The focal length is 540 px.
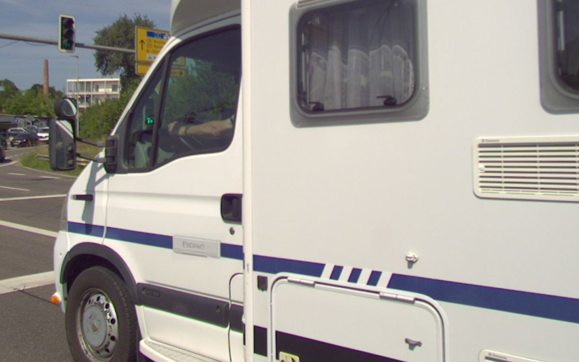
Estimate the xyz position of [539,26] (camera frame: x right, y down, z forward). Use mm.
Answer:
(747, -452, 1613)

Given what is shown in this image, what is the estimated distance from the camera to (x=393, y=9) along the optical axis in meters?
2.00

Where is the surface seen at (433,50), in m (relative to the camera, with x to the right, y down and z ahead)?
(0.47, -0.41, 1.74)

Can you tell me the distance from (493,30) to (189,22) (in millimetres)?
1696

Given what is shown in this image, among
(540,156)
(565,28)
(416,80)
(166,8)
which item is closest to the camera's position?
(565,28)

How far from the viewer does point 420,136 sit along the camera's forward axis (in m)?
1.79

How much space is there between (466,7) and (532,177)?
0.55m

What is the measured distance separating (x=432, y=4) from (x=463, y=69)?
236 mm

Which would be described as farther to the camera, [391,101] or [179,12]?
[179,12]

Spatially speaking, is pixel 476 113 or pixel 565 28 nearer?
pixel 565 28

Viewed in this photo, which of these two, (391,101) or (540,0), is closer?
(540,0)

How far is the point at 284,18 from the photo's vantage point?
6.56 ft

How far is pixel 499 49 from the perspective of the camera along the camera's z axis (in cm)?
168

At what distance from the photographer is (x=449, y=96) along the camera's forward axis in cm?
173

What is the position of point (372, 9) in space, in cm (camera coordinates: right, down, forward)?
(32, -64, 204)

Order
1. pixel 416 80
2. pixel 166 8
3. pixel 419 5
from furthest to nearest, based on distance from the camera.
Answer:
pixel 166 8 → pixel 419 5 → pixel 416 80

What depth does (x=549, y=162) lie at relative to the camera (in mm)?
1646

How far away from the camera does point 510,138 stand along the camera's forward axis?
1689 millimetres

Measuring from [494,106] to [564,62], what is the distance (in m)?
0.23

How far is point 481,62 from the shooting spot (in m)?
1.70

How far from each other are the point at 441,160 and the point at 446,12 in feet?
1.55

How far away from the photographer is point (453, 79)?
1.74 m

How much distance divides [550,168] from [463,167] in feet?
0.78
